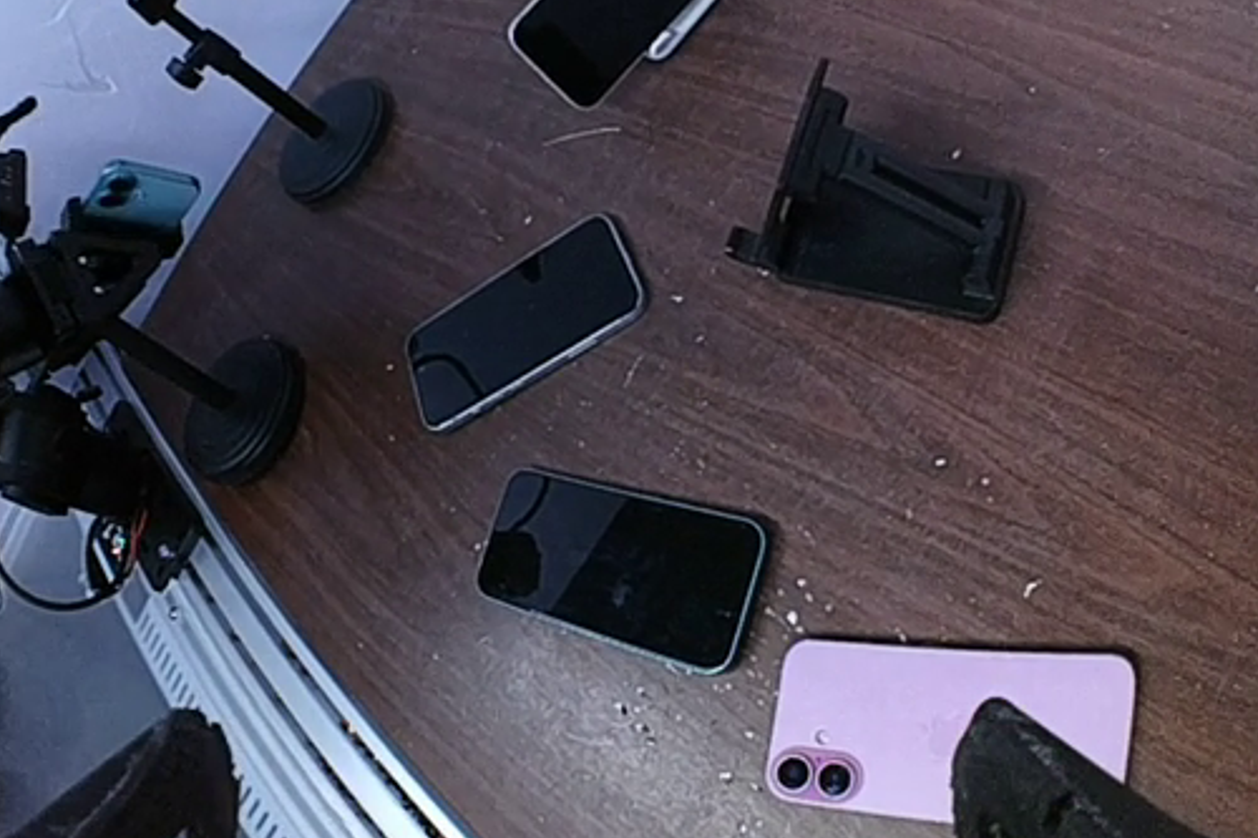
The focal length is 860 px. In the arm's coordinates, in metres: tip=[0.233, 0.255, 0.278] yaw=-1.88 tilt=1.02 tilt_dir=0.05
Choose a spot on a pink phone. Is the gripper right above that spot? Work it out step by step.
Pink phone: pixel (874, 718)
Where the gripper would land: (922, 730)
Offset right in the image ≈ -0.019 m
Offset up in the image ≈ 0.008 m
Image right, in the arm's axes = (cos(yaw), sin(yaw)) = (cos(-1.88), sin(-1.88)) = (-0.304, -0.953)
Image up, in the arm's axes = (-sin(yaw), cos(yaw)) = (0.953, -0.304)
Move = offset right * image right + offset up * image up = -0.019 * (-0.304, -0.953) + 0.008 * (0.953, -0.304) = (0.013, 0.016) m
Goal = tip + move = (0.233, 0.255) + (0.013, 0.016) = (0.246, 0.271) m
Distance to move = sqrt(0.013^2 + 0.016^2) = 0.021 m
Lined up (within 0.02 m)? 0.021 >= 0.02, so no
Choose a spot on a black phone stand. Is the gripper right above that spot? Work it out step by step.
Black phone stand: pixel (856, 247)
Where the gripper would land: (922, 730)
Offset right in the image ≈ 0.003 m
Offset up in the image ≈ 0.216 m
Image right, in the arm's axes = (cos(yaw), sin(yaw)) = (cos(-1.88), sin(-1.88)) = (-0.304, -0.953)
Image up, in the arm's axes = (-sin(yaw), cos(yaw)) = (0.953, -0.304)
Move = offset right * image right + offset up * image up = 0.003 * (-0.304, -0.953) + 0.216 * (0.953, -0.304) = (0.205, -0.069) m
Goal = tip + move = (0.233, 0.255) + (0.205, -0.069) = (0.438, 0.186) m
Distance to move = sqrt(0.205^2 + (-0.069)^2) = 0.216 m
Lined up (within 0.02 m)? 0.216 >= 0.02, so no
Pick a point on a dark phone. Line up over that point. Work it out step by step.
Dark phone: pixel (605, 8)
Where the gripper would land: (922, 730)
Offset right in the image ≈ -0.097 m
Offset up in the image ≈ 0.389 m
Image right, in the arm's axes = (cos(yaw), sin(yaw)) = (cos(-1.88), sin(-1.88)) = (-0.304, -0.953)
Image up, in the arm's axes = (-sin(yaw), cos(yaw)) = (0.953, -0.304)
Move = offset right * image right + offset up * image up = -0.097 * (-0.304, -0.953) + 0.389 * (0.953, -0.304) = (0.400, -0.026) m
Goal = tip + move = (0.233, 0.255) + (0.400, -0.026) = (0.633, 0.229) m
Distance to move = sqrt(0.400^2 + (-0.026)^2) = 0.401 m
Lined up before moving (within 0.02 m)? 0.401 >= 0.02, so no
